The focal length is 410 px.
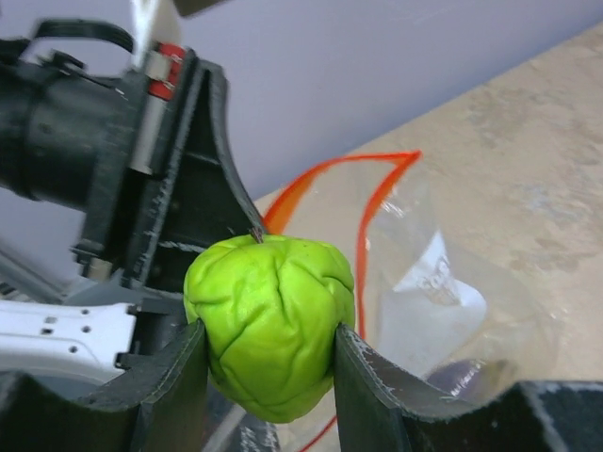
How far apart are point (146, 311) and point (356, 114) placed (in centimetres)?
41.6

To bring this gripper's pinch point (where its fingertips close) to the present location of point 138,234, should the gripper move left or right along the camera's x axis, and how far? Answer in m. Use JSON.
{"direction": "left", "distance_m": 0.056}

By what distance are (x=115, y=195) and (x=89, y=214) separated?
1.3cm

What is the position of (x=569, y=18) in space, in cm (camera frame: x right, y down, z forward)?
(38.4, -29.9, 60.8)

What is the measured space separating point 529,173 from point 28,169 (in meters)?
0.502

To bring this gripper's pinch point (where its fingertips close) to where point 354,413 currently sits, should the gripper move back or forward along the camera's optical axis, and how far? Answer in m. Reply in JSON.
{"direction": "back", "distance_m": 0.043}

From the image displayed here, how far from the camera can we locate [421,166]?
0.556 m

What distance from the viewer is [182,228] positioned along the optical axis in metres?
0.179

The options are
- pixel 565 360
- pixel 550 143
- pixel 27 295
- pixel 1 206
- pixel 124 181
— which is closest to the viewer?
pixel 124 181

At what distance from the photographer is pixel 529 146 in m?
0.514

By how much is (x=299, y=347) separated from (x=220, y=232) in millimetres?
76

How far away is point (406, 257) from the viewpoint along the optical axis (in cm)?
47.7

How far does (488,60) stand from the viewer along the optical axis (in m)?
0.614

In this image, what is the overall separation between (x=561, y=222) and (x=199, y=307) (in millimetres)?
431

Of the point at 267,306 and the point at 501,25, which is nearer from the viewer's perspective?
the point at 267,306

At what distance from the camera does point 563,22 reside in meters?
0.609

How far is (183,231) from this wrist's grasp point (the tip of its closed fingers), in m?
0.065

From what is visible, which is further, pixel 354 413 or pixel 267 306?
pixel 267 306

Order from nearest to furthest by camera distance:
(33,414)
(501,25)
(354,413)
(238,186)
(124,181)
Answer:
1. (33,414)
2. (354,413)
3. (124,181)
4. (238,186)
5. (501,25)

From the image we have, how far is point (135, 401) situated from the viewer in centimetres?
6.7

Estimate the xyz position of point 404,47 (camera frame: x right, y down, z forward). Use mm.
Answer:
(139, -243, 566)

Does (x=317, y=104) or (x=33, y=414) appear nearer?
(x=33, y=414)

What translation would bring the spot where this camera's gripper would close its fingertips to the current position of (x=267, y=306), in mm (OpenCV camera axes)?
(0, -12, -17)

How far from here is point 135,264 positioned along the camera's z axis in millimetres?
163

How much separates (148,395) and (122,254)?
0.330 feet

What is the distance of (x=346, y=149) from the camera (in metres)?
0.650

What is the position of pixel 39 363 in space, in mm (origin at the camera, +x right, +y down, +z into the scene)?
(-211, 110, 312)
